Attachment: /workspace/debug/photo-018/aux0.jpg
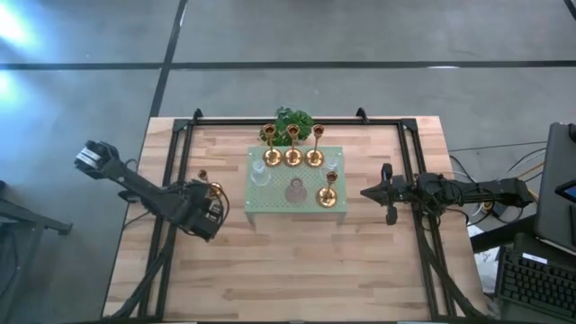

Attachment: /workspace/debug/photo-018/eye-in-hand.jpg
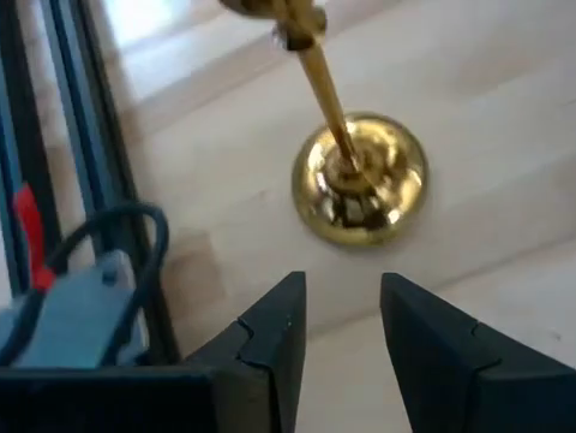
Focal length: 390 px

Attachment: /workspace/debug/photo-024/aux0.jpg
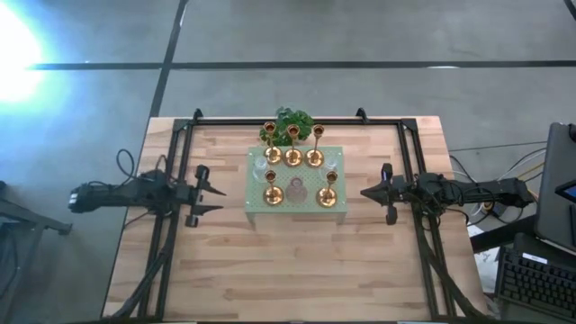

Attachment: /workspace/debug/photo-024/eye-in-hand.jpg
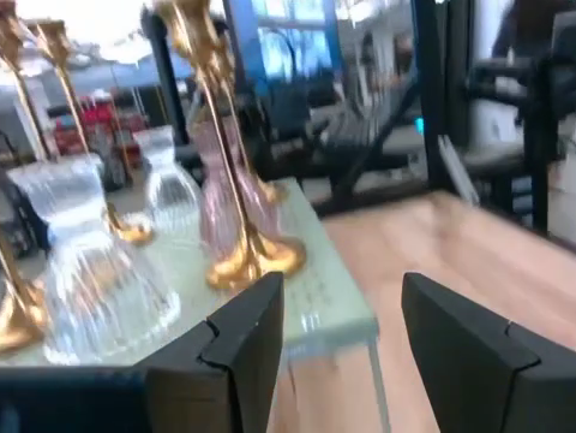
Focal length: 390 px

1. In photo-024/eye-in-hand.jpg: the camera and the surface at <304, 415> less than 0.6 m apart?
yes
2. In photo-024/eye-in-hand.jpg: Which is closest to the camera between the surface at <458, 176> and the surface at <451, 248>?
The surface at <451, 248> is closest.
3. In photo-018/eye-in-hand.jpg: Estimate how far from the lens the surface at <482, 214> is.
Around 0.190 m.
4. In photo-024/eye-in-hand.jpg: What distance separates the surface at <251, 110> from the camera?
It's 0.568 m away.
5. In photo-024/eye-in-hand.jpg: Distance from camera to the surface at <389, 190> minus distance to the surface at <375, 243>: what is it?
Roughly 0.176 m farther from the camera.
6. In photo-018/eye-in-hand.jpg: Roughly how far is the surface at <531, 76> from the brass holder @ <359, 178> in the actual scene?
Straight line: 0.105 m.
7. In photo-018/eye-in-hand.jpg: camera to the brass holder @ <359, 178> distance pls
It's about 0.202 m away.
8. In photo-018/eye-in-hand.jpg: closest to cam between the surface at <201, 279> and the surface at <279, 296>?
The surface at <279, 296> is the nearer one.
